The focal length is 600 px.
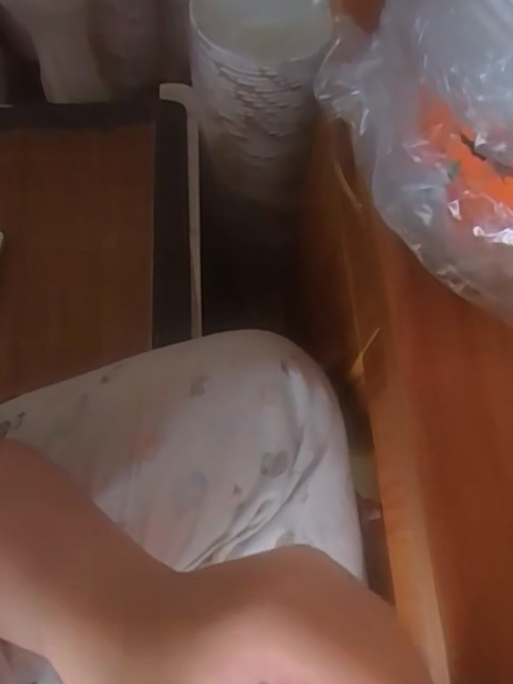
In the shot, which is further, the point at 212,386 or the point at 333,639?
the point at 212,386

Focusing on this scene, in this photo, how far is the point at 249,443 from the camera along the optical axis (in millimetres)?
442

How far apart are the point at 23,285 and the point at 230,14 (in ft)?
1.309

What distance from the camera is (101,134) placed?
754 mm

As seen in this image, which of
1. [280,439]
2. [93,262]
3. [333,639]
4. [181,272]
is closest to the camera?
[333,639]

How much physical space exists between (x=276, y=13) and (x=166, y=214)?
1.411 feet

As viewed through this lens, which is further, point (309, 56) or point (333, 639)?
point (309, 56)

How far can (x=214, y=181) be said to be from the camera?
875 mm

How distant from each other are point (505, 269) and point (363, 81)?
14.3cm

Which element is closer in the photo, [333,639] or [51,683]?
[333,639]

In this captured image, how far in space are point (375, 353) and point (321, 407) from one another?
62mm

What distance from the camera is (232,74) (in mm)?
659

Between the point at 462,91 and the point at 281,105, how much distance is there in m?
0.510

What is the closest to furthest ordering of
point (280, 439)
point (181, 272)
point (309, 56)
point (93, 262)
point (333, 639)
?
point (333, 639), point (280, 439), point (309, 56), point (93, 262), point (181, 272)

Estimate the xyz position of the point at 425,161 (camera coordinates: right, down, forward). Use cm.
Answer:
(8.1, -8.7, 28.9)

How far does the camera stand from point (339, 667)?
0.163 meters

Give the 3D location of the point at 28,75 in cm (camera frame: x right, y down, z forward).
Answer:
(-41.7, -48.8, 108.0)

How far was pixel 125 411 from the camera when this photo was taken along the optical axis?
460mm

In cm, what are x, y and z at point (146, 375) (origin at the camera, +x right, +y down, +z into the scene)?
(-8.8, 2.7, 48.1)

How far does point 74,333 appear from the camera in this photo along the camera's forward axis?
702 millimetres

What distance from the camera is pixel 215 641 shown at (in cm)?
17.4

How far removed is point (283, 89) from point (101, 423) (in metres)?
0.431

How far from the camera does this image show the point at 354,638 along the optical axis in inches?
6.63
